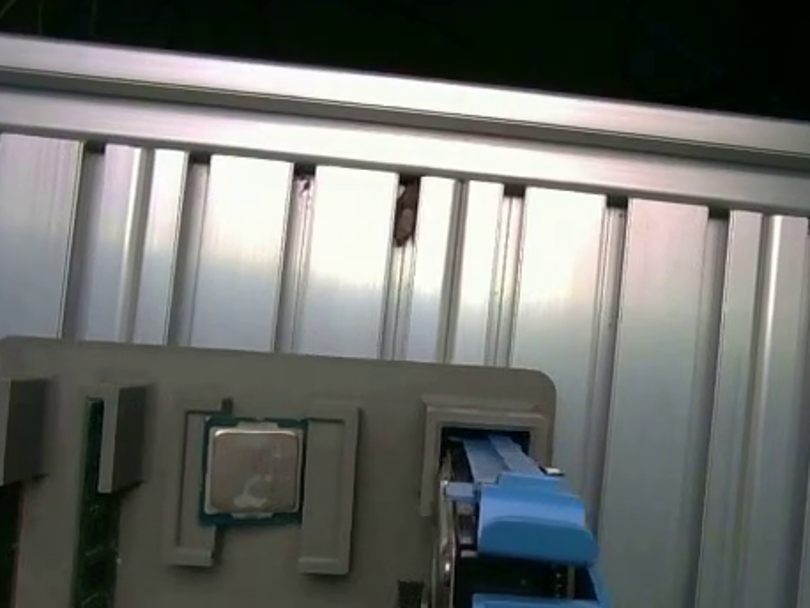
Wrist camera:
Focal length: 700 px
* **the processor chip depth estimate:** 0.244 m.
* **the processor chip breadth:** 0.032 m.
